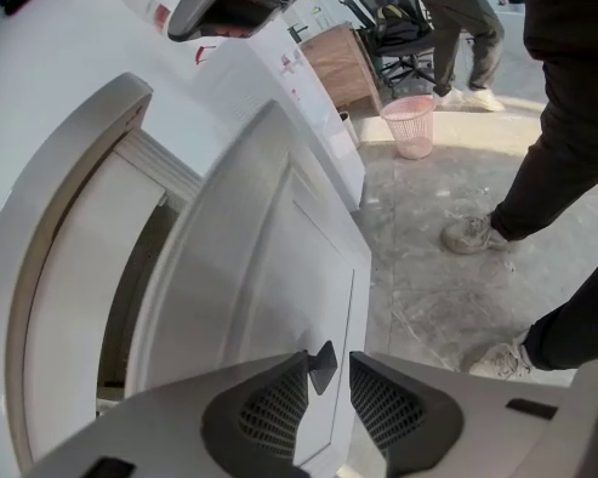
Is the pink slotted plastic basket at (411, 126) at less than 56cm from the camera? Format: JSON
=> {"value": false}
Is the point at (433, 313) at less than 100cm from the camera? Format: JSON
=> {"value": true}
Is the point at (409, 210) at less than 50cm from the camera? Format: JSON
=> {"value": false}
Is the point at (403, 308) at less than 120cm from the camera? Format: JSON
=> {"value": true}
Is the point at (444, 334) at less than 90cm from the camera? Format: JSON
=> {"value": true}
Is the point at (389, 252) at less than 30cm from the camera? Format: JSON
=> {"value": false}
